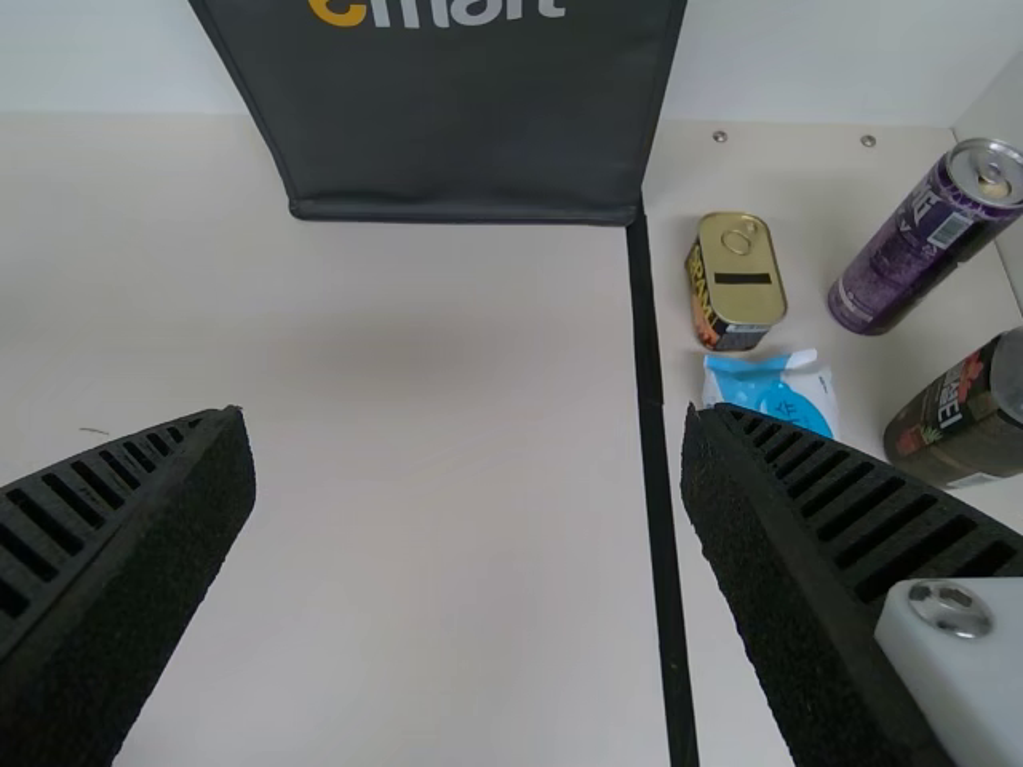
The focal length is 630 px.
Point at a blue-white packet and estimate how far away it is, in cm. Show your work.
Pixel: (787, 387)
Edge pixels: (704, 394), (833, 394)
Size in pixels = 833 − 704 = 129 px
Physical size ≈ 8.4 cm
Depth = focal length × physical size ÷ size in pixels = 630 × 8.4 ÷ 129 = 41.0 cm
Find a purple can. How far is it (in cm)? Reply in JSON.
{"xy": [967, 198], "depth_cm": 37.2}
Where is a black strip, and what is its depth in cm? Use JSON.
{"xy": [641, 280], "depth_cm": 52.0}
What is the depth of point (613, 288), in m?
0.516
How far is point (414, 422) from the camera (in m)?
0.464
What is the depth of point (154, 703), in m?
0.383
